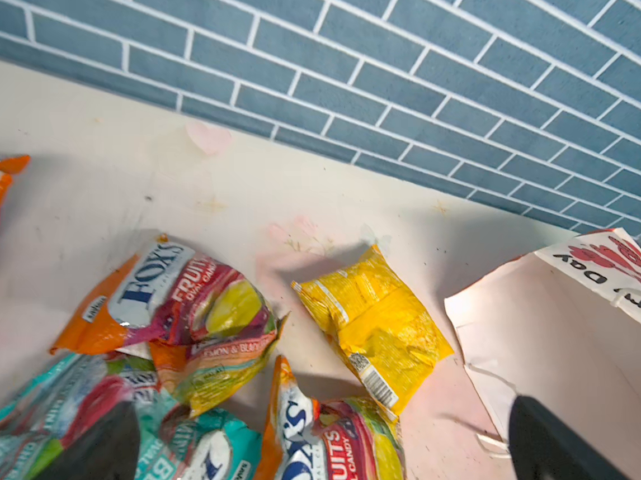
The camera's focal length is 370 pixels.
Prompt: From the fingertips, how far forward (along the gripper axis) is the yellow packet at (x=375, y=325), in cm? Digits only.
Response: 19.0

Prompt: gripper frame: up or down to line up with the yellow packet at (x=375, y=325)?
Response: down

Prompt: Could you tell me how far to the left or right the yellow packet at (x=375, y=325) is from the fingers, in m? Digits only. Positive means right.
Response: 0.050

